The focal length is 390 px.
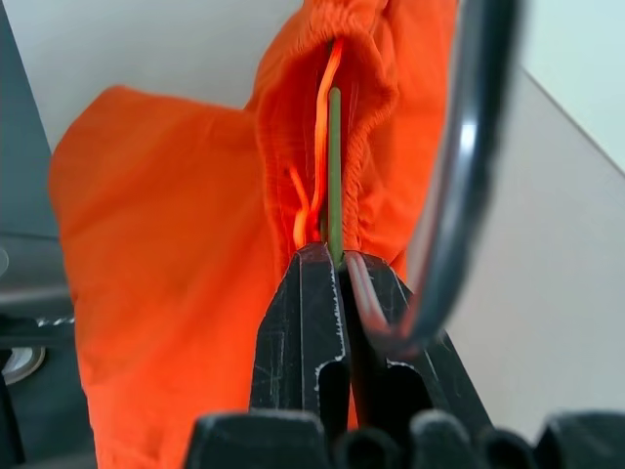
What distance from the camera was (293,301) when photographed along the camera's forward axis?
2.78 inches

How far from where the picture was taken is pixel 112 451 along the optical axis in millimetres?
168

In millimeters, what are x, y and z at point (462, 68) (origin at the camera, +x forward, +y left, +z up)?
(87, -35, 37)

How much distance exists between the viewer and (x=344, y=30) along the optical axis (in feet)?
0.33

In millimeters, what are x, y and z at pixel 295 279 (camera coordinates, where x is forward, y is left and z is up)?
(75, 2, -9)

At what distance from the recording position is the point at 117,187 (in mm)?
224

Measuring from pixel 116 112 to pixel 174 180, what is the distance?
0.218 feet

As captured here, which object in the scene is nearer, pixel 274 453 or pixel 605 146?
pixel 274 453

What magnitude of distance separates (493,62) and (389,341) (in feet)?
0.21

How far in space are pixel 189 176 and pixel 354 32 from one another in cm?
15.3

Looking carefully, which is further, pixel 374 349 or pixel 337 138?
pixel 337 138

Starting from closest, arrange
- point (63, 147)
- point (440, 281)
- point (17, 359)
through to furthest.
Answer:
1. point (440, 281)
2. point (63, 147)
3. point (17, 359)

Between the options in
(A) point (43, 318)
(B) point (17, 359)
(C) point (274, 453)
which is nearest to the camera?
(C) point (274, 453)

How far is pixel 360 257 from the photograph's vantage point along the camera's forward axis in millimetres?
85

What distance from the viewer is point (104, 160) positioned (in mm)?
230

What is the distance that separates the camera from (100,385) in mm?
182

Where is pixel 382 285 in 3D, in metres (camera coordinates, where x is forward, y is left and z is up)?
(0.075, -0.015, -0.010)

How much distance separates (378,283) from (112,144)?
21.5cm

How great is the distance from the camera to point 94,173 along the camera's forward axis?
228 mm

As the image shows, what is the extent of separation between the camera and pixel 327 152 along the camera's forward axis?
101mm

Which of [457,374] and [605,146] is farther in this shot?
[605,146]

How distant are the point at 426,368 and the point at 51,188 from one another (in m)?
0.25

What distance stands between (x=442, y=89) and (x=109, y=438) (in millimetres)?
229
